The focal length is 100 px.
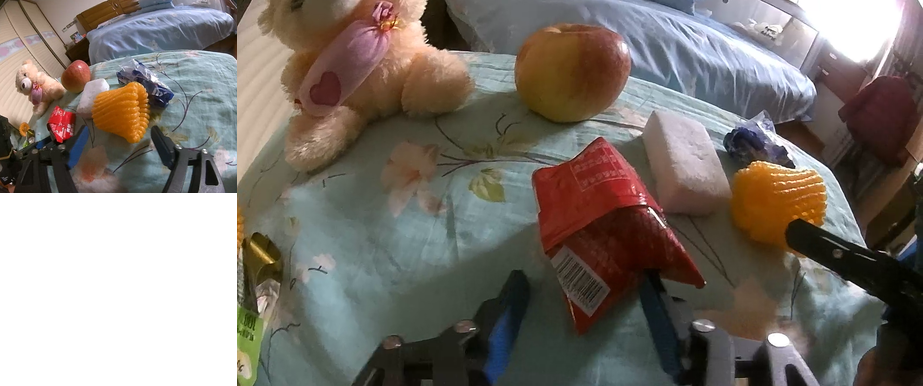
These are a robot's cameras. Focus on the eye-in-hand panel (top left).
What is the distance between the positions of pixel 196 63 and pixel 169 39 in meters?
0.264

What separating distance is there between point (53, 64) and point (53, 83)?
46.68 inches

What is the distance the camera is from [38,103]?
0.296m

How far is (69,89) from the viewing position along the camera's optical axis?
9.84 inches

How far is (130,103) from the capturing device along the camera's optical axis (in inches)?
3.93

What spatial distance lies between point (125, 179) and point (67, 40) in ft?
8.042

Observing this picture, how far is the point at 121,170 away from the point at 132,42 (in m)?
0.377

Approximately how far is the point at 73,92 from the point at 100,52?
0.685 ft

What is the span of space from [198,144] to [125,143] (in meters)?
0.097

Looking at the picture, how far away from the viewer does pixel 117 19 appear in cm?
143.1

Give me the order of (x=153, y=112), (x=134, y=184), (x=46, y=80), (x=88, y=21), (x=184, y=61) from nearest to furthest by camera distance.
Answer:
(x=134, y=184)
(x=153, y=112)
(x=184, y=61)
(x=46, y=80)
(x=88, y=21)

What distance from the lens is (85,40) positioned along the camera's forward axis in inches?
64.59

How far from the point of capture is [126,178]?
92mm

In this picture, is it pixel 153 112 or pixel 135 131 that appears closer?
pixel 135 131

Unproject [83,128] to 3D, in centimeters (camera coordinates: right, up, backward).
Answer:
(-3.9, -3.5, -10.4)

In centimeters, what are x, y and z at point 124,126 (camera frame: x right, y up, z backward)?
(0.7, -3.1, -10.4)

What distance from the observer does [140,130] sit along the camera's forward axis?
10.7 cm

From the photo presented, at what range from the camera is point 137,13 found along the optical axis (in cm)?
123.9

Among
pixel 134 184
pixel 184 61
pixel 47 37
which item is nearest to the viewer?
pixel 134 184

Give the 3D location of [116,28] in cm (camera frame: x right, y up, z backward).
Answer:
(-1.1, 30.2, -37.9)

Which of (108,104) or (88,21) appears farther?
(88,21)

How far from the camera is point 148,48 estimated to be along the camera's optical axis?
33.9 cm
